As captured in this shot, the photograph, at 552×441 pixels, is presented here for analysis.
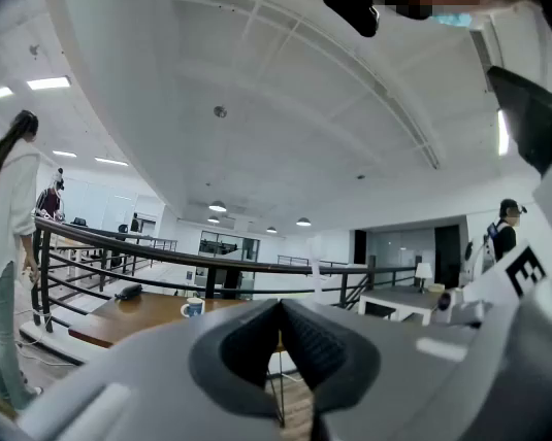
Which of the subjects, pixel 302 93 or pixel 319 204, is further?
pixel 319 204

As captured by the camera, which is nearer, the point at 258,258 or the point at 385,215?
the point at 385,215

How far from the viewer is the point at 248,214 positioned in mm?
6508

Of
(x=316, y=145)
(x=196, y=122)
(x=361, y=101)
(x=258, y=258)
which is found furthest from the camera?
(x=258, y=258)

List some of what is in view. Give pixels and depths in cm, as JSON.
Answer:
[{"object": "cup", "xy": [192, 308], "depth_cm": 59.0}]

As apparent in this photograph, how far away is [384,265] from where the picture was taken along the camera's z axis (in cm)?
459.8

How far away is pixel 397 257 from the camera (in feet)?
14.157

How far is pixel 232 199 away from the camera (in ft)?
17.238

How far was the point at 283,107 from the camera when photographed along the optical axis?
219.1 cm

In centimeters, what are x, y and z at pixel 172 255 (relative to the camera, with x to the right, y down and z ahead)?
(-66.7, 22.4, 88.4)

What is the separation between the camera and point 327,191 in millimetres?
4499

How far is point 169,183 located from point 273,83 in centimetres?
302.5

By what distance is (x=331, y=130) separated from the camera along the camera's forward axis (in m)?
2.555

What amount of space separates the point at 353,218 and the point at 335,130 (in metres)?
2.957

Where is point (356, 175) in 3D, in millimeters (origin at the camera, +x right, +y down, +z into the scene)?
(2092, -1169, 3720)

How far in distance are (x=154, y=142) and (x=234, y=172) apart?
2113mm

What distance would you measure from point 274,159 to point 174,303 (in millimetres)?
3299

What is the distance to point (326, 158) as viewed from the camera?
10.688 ft
